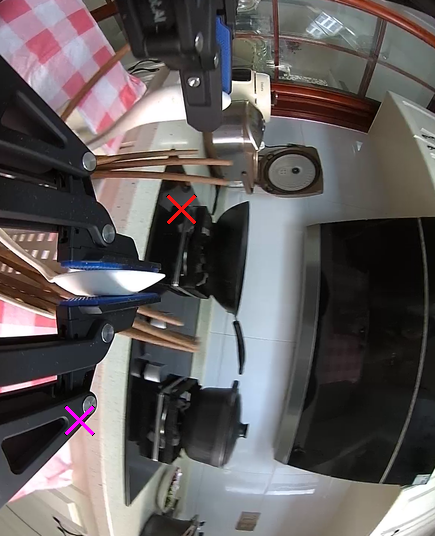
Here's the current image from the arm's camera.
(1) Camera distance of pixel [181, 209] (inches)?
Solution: 20.9 in
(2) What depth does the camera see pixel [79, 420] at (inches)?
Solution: 2.1 in
